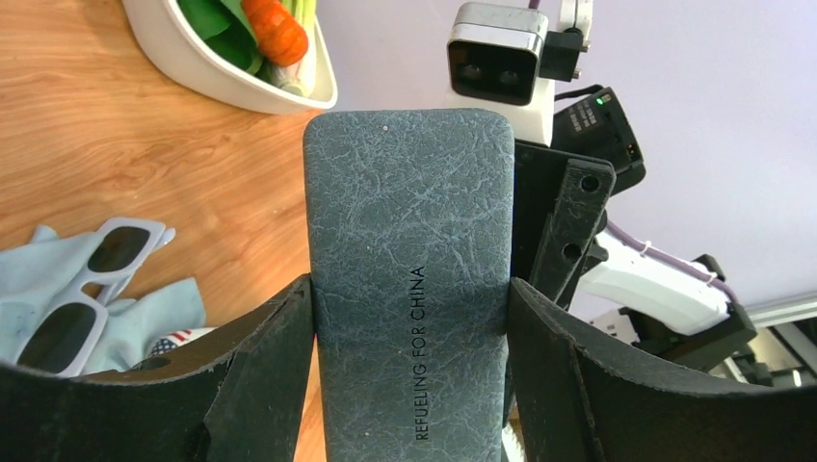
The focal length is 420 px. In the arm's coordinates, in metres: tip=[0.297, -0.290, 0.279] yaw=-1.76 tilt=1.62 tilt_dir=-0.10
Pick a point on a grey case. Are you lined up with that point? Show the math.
Grey case: at (409, 168)
Going straight down, the gripper lands at: (27, 425)
Offset right in the picture ≈ -0.037 m, after correcting for the viewing angle (in raw pixels, the point is right of the landing spot)
Offset up in the picture ≈ 0.009 m
Picture right, in the arm's axes = (cos(yaw), sin(yaw)) = (cos(-1.76), sin(-1.76)) = (-0.188, -0.982)
Picture up, in the arm's axes = (-sin(yaw), cos(yaw)) = (0.982, -0.188)
Move = offset right * picture right + offset up * picture up = -0.037 * (-0.188, -0.982) + 0.009 * (0.982, -0.188) = (0.016, 0.035) m
Target = tip + move = (0.297, -0.290) + (0.016, 0.035) = (0.313, -0.255) m
Distance to move = sqrt(0.016^2 + 0.035^2) = 0.038 m
Lined up (within 0.02 m)? 0.038 >= 0.02, so no
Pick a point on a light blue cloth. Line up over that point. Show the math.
Light blue cloth: at (40, 265)
Going straight down, the gripper lands at: (27, 425)
Offset right in the picture ≈ -0.052 m, after correcting for the viewing angle (in raw pixels, the point is right of the landing spot)
Offset up in the picture ≈ 0.081 m
Picture right, in the arm's axes = (cos(yaw), sin(yaw)) = (cos(-1.76), sin(-1.76)) = (-0.188, -0.982)
Picture up, in the arm's axes = (-sin(yaw), cos(yaw)) = (0.982, -0.188)
Move = offset right * picture right + offset up * picture up = -0.052 * (-0.188, -0.982) + 0.081 * (0.982, -0.188) = (0.089, 0.036) m
Target = tip + move = (0.297, -0.290) + (0.089, 0.036) = (0.386, -0.254) m
Distance to move = sqrt(0.089^2 + 0.036^2) = 0.096 m
Lined up already (within 0.02 m)? 0.096 >= 0.02, so no
